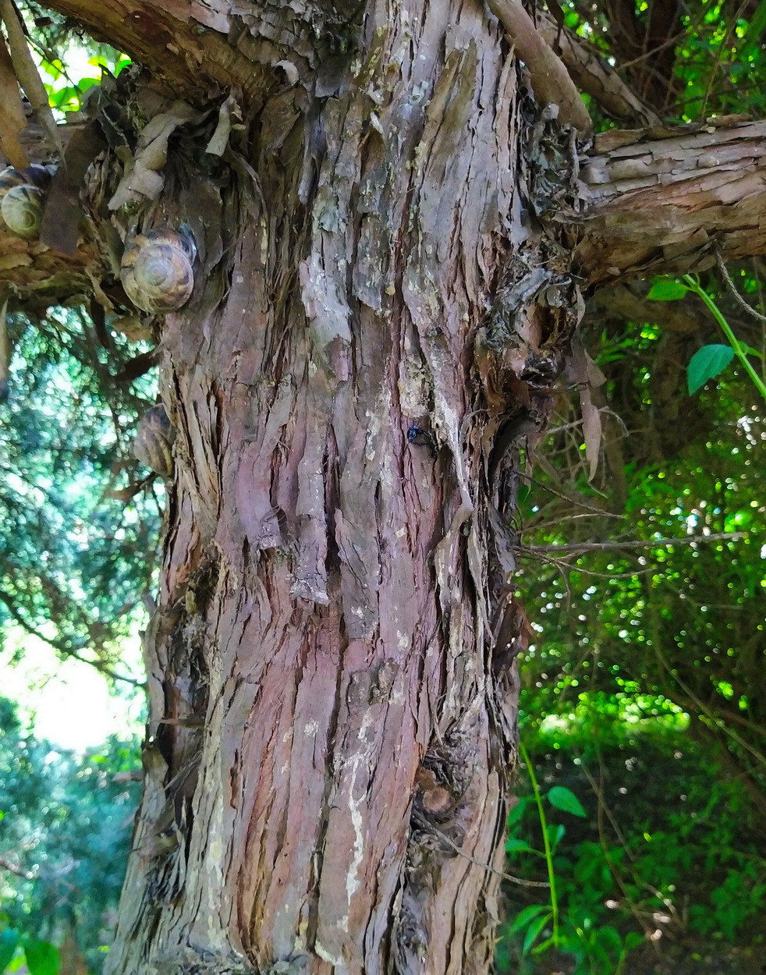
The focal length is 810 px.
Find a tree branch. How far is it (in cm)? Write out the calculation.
Pixel: (595, 75)
Edges: (538, 18), (650, 125)
Size in the image = sqrt((650 - 538)^2 + (125 - 18)^2) = 155 px
Physical size ≈ 8.3 cm
Depth = focal length * physical size / size in the image = 810 * 8.3 / 155 = 43.4 cm
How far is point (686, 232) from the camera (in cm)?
32.5
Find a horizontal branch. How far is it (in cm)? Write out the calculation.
Pixel: (636, 543)
Edges: (519, 549), (746, 535)
Size in the image = sqrt((746 - 519)^2 + (549 - 535)^2) = 227 px
Physical size ≈ 9.0 cm
Depth = focal length * physical size / size in the image = 810 * 9.0 / 227 = 32.1 cm
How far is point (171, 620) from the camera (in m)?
0.32
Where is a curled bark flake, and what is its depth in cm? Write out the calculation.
Pixel: (150, 157)
Edges: (118, 209), (182, 101)
Size in the image = sqrt((182 - 118)^2 + (209 - 101)^2) = 126 px
Physical size ≈ 4.4 cm
Depth = focal length * physical size / size in the image = 810 * 4.4 / 126 = 28.3 cm
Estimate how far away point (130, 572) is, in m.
0.53
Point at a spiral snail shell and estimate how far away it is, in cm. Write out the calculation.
Pixel: (159, 269)
Edges: (148, 311), (170, 227)
Size in the image = sqrt((170 - 148)^2 + (311 - 227)^2) = 87 px
Physical size ≈ 3.1 cm
Depth = focal length * physical size / size in the image = 810 * 3.1 / 87 = 28.9 cm
